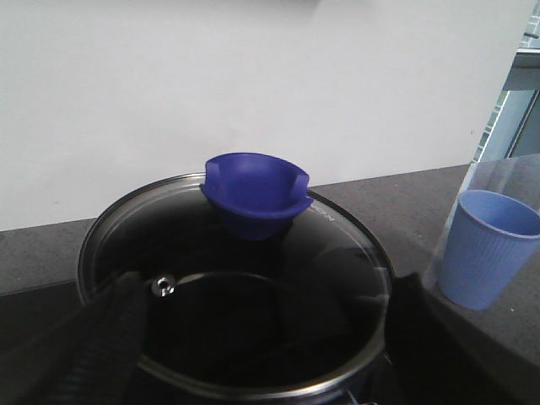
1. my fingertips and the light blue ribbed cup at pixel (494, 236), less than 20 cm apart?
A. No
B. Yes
A
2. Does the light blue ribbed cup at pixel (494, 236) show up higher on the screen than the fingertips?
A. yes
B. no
A
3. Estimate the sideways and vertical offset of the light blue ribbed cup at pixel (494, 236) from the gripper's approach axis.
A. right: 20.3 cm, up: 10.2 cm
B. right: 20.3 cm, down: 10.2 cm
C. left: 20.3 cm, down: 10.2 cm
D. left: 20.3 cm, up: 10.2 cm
B
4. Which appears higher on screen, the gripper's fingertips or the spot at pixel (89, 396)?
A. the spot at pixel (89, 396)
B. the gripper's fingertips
B
